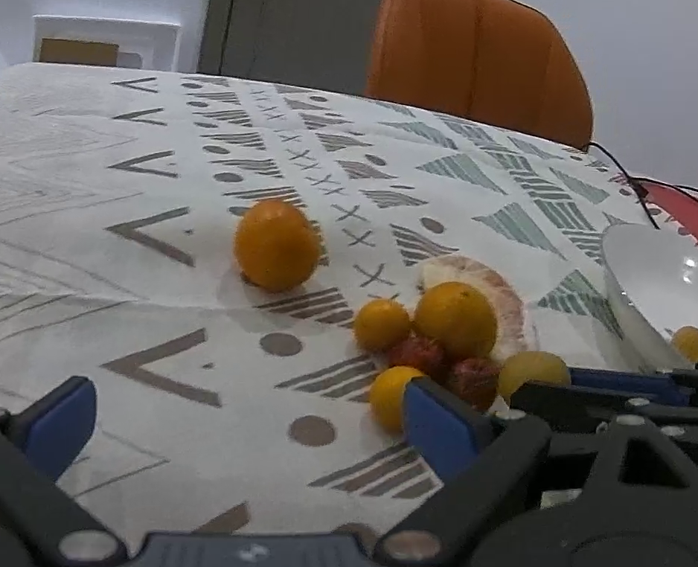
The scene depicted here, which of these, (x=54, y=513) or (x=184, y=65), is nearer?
(x=54, y=513)

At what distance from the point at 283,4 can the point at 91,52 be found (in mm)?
608

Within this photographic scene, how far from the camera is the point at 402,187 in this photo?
0.387 metres

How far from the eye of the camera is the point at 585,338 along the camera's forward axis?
298 mm

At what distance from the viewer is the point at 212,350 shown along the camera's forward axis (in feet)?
0.707

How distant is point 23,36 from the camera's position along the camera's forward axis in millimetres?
1340

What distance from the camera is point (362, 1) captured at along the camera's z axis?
5.276 ft

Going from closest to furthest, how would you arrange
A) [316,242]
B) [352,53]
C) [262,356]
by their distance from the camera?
[262,356]
[316,242]
[352,53]

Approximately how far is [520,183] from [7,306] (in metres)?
0.416

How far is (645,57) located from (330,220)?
3.838 ft

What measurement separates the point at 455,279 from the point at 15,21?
1.649 metres

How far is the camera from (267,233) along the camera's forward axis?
0.793 ft

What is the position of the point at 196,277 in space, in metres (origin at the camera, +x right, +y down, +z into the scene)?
(-0.070, -0.002, 0.249)

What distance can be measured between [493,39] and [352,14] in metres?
0.910

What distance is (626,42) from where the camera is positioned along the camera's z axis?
113.9 centimetres

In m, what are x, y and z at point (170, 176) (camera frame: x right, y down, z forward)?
(-0.105, -0.064, 0.313)

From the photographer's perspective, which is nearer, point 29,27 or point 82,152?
point 82,152

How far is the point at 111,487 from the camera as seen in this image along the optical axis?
151mm

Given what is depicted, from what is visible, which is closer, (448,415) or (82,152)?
(448,415)

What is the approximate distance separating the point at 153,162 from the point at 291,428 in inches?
8.14

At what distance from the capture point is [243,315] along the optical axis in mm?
239

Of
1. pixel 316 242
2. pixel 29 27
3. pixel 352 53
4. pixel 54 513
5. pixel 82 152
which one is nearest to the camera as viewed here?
pixel 54 513

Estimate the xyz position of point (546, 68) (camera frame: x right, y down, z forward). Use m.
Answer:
(0.367, -0.372, 0.897)
